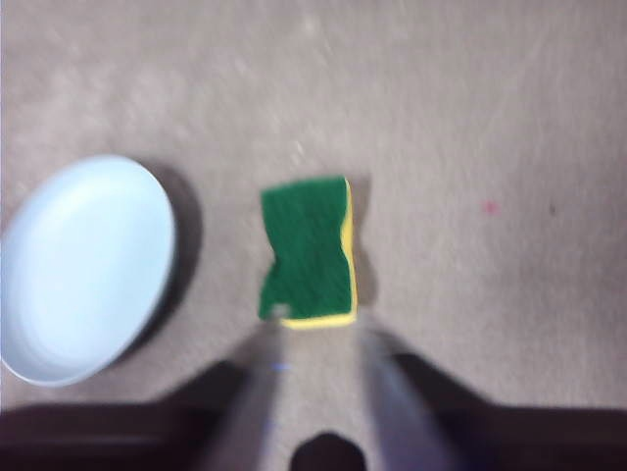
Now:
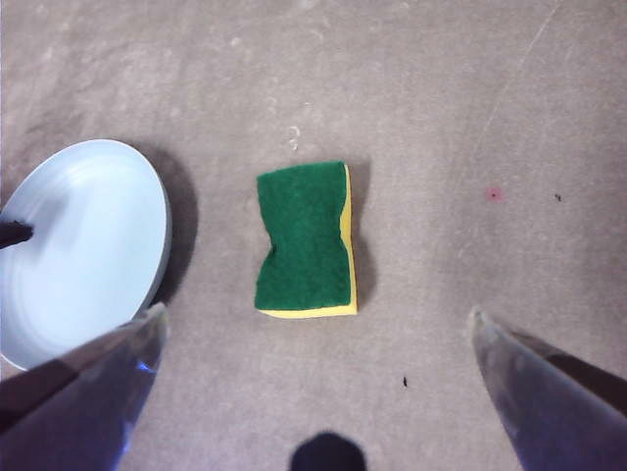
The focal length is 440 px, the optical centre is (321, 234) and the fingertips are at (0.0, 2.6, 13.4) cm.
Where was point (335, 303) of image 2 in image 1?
[336, 312]
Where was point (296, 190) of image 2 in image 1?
[299, 206]
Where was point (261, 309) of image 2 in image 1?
[263, 319]
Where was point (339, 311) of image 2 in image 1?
[340, 320]
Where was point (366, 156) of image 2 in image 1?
[367, 171]
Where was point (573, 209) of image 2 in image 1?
[567, 220]
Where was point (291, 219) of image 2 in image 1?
[294, 233]
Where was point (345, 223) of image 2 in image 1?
[346, 236]
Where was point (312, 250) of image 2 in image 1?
[314, 262]
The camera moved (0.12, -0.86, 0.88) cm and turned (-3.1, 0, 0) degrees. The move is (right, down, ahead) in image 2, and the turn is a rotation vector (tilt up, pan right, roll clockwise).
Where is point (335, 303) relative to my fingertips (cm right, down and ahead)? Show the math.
Same point in image 1: (336, 312)
Lens distortion: small
Corrected for the turn = (336, 312) rotated by (3.1, 0, 0) degrees = (336, 288)
Shift in y = 288 - 303 = -15 px
Pixels from centre = 288 - 234 = 54 px
Depth = (focal length * move down - pixels from centre * move ahead) / shift = (440 * (-0.86) - 54 * 0.88) / (-15) = (-378.4 - 47.52) / (-15) = -425.92 / (-15) = 28.4 cm
Right of the camera = (x - centre x) * depth / focal length = (335 - 321) * 28.4 / 440 = 0.9 cm
Down from the camera = (y - centre y) * depth / focal length = (303 - 234) * 28.4 / 440 = 4.5 cm
Offset = (right, down, depth) - fingertips = (0.9, 4.5, 28.4) - (0.0, 2.6, 13.4) = (0.9, 1.9, 15.0) cm
Between the fingers? no
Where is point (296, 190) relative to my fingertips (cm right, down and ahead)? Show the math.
Same point in image 1: (299, 206)
Lens distortion: small
Corrected for the turn = (299, 206) rotated by (3.1, 0, 0) degrees = (299, 182)
Shift in y = 182 - 190 = -8 px, too small to triangulate
Estimated depth: about 30.5 cm
Right of the camera = (x - centre x) * depth / focal length = (296 - 321) * 30.5 / 440 = -1.7 cm
Down from the camera = (y - centre y) * depth / focal length = (190 - 234) * 30.5 / 440 = -3.0 cm
Offset = (right, down, depth) - fingertips = (-1.7, -3.0, 30.5) - (0.0, 2.6, 13.4) = (-1.7, -5.6, 17.1) cm
Between the fingers? no
